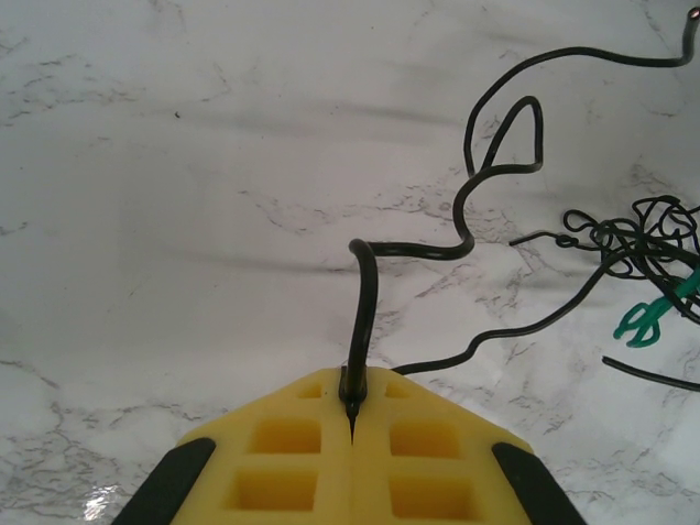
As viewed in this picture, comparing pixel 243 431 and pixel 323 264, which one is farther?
pixel 323 264

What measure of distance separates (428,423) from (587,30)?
22.7cm

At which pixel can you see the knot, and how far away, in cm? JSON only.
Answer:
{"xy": [631, 238], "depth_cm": 21.3}

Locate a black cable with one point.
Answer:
(370,291)

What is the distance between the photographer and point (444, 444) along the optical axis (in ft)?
0.244

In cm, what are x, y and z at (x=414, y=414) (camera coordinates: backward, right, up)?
(-7.3, 1.1, -2.6)

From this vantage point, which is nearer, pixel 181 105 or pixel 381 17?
pixel 181 105

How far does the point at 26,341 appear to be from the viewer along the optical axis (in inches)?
5.70

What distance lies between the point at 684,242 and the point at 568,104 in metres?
0.097

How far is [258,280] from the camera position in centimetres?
16.6

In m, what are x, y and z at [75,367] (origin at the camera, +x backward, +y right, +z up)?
(-0.148, -0.096, -0.036)

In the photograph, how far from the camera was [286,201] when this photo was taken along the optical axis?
17.0cm

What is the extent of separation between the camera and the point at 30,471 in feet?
0.470

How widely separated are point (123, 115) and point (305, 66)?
0.072 metres

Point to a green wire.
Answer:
[649, 316]

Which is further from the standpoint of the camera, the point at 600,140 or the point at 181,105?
the point at 600,140

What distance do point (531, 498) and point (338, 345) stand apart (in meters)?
0.122

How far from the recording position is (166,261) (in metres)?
0.157

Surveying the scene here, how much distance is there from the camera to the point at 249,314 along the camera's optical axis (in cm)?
16.4

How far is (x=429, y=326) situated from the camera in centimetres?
18.3
